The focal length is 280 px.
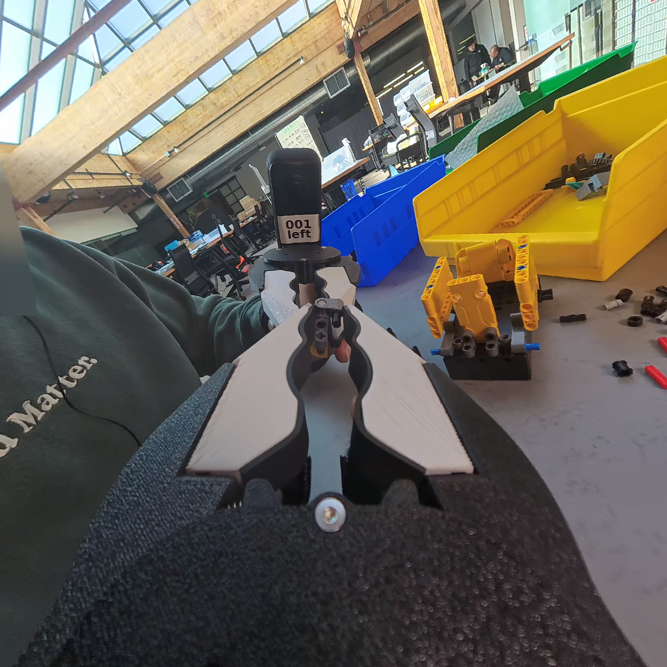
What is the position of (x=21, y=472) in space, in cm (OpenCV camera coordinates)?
(-19.4, 8.6, 17.3)

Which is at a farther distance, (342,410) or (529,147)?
(529,147)

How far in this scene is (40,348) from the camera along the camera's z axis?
0.734ft

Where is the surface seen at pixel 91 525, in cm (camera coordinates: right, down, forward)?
(-16.0, 12.7, 18.5)

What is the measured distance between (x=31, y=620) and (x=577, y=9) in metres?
6.383

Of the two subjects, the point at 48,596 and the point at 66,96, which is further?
the point at 66,96

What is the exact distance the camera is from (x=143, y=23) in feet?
13.967

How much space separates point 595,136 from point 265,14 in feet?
16.969

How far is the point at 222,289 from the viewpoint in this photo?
14.728ft

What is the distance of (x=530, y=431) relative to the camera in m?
0.176

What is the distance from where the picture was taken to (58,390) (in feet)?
0.707

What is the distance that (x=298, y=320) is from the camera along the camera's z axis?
11.9cm

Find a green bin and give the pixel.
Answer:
[577,75]

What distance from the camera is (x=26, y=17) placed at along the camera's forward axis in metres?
3.536

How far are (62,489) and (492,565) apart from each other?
10.04 inches

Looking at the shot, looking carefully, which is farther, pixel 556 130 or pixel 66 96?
pixel 66 96

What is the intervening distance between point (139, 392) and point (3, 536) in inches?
4.81

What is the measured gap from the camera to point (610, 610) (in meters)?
0.111
